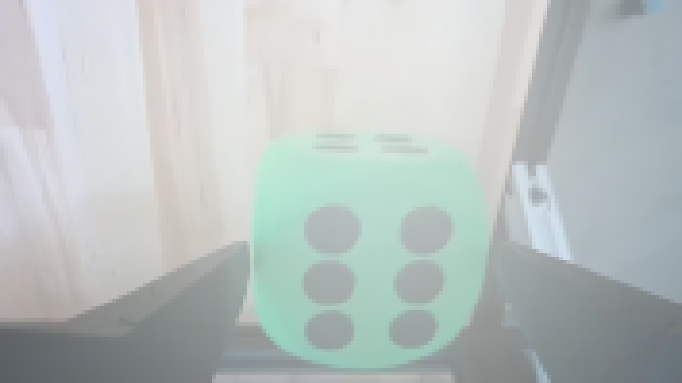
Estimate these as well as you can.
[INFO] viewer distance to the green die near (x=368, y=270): 4 in
